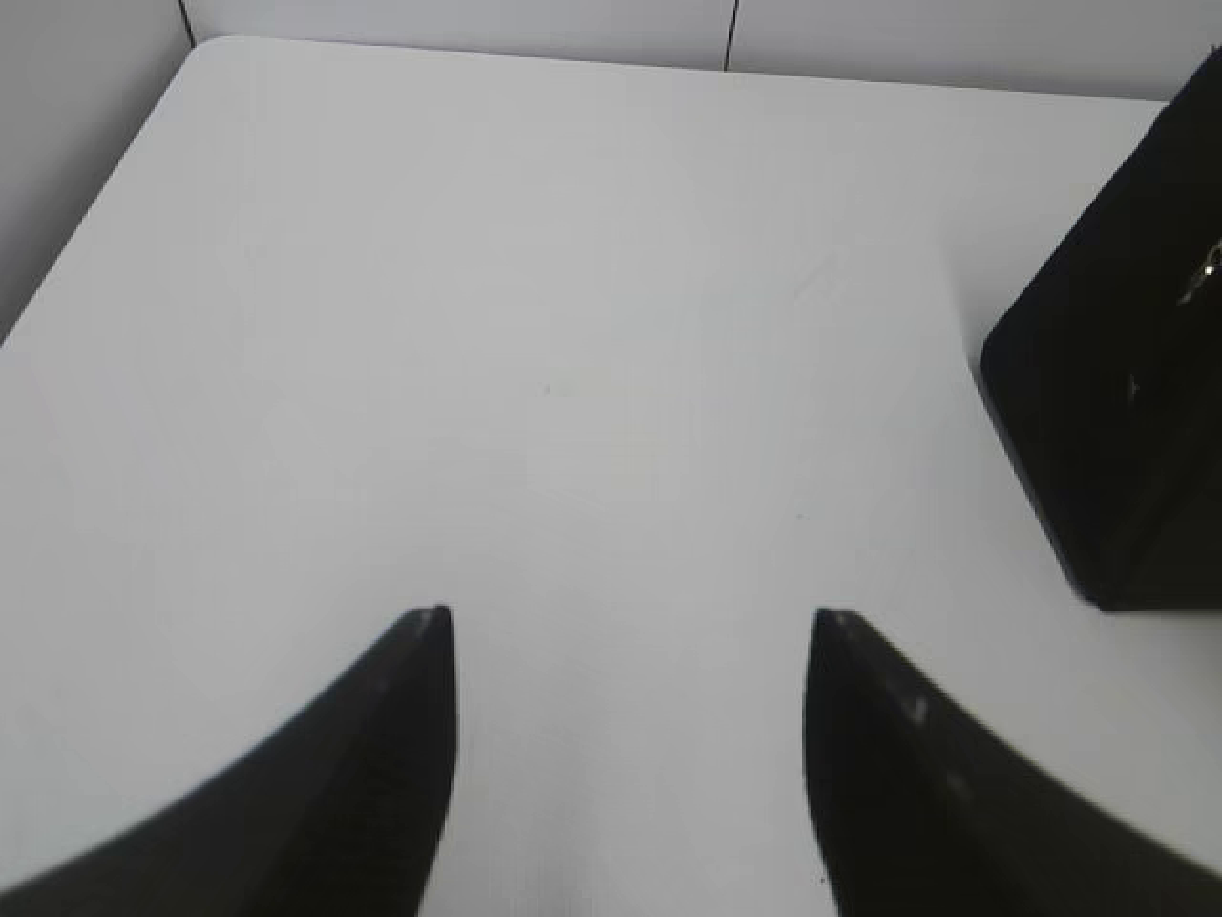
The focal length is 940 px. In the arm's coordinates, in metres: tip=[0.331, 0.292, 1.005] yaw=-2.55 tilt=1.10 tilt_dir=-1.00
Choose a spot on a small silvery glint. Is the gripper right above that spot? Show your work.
Small silvery glint: at (1203, 274)
Going straight down, the gripper lands: below the picture
Error right in the picture ≈ 0.202 m
Error up in the picture ≈ 0.198 m
Picture right, in the arm's axes = (cos(yaw), sin(yaw)) = (cos(-2.55), sin(-2.55)) = (-0.830, -0.558)
Picture up, in the arm's axes = (-sin(yaw), cos(yaw)) = (0.558, -0.830)
Move = error right × picture right + error up × picture up = 0.202 × (-0.830, -0.558) + 0.198 × (0.558, -0.830) = (-0.057, -0.277) m
Goal = tip + move = (0.331, 0.292) + (-0.057, -0.277) = (0.274, 0.015) m
Length of the move = √((-0.057)² + (-0.277)²) = 0.283 m
Lined up (within 0.02 m)? 0.283 ≥ 0.02, so no
